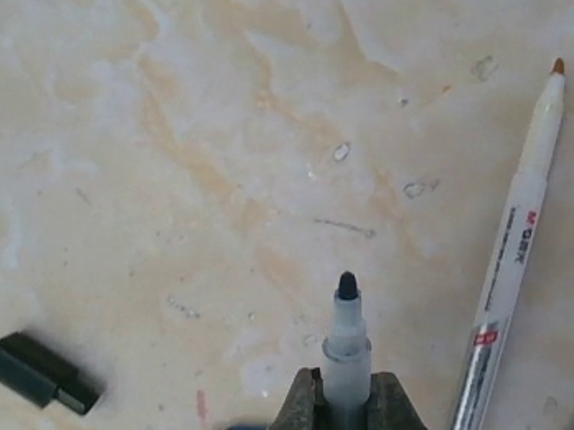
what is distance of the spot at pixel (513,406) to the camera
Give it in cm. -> 19
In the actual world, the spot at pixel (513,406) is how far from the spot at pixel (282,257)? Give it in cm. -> 9
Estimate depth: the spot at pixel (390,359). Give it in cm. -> 20
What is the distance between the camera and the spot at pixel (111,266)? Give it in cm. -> 21
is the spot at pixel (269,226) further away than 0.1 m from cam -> Yep.
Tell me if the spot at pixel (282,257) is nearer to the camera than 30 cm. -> Yep.
